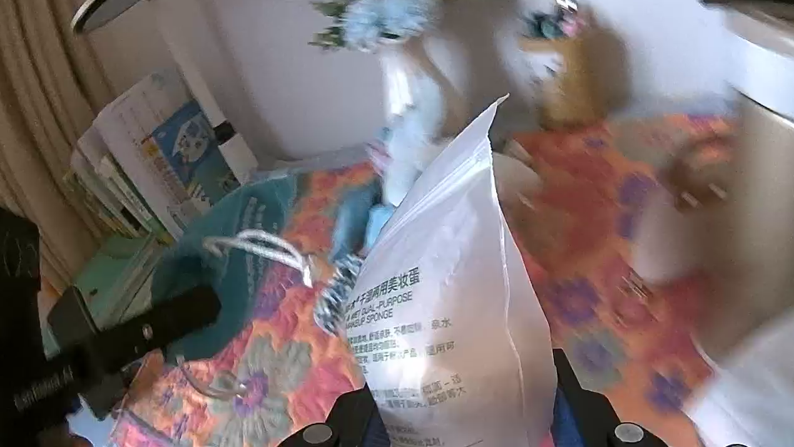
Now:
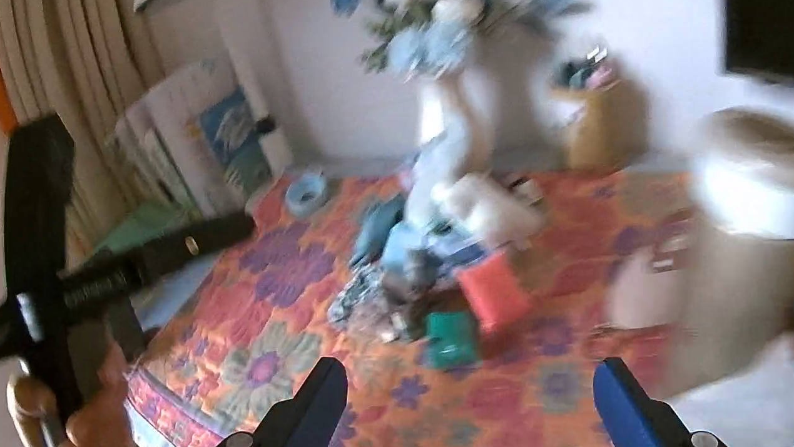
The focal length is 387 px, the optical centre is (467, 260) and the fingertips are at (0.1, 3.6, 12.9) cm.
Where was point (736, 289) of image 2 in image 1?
out of view
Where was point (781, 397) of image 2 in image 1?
out of view
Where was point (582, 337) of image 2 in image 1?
[606, 299]
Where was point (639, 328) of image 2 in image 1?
[669, 279]
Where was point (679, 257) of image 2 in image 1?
[703, 191]
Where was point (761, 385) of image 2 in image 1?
out of view
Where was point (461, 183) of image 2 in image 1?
[442, 146]
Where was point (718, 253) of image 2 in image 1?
[772, 163]
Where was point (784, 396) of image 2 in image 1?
out of view
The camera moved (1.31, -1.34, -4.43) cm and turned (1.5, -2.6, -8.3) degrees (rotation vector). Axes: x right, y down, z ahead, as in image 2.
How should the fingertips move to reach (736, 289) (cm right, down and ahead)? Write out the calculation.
Same point in image 1: out of view, so can't triangulate
Depth ≈ 14.8 cm
Right of the camera ≈ 12.5 cm
Down from the camera ≈ 1.4 cm
From the fingertips = (right, down, depth) - fingertips = (12.5, 1.4, 14.8) - (0.1, 3.6, 12.9) = (12.4, -2.2, 1.9) cm
Would closing now pinch that exact spot? no
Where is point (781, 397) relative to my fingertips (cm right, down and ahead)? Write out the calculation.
Same point in image 1: out of view, so can't triangulate
Depth ≈ 16.7 cm
Right of the camera ≈ 19.2 cm
Down from the camera ≈ 8.4 cm
From the fingertips = (right, down, depth) - fingertips = (19.2, 8.4, 16.7) - (0.1, 3.6, 12.9) = (19.1, 4.8, 3.8) cm
Would closing now pinch that exact spot? no
